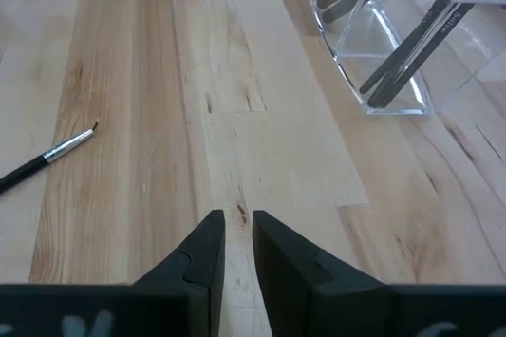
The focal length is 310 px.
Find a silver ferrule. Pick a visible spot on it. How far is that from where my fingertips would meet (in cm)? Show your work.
Where the fingertips would meet: at (237, 222), depth: about 10.9 cm
Silver ferrule: at (69, 143), depth: about 17.3 cm
Forward = object depth - fingertip depth = 17.3 - 10.9 = 6.4 cm
Right of the fingertips: about -8.8 cm
Down from the fingertips: about -3.3 cm
Total distance = sqrt(forward^2 + right^2 + down^2) = sqrt(6.4^2 + (-8.8)^2 + (-3.3)^2) = 11.4 cm
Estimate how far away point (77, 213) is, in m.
0.15
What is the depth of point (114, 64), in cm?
21.4
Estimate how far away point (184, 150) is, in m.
0.18
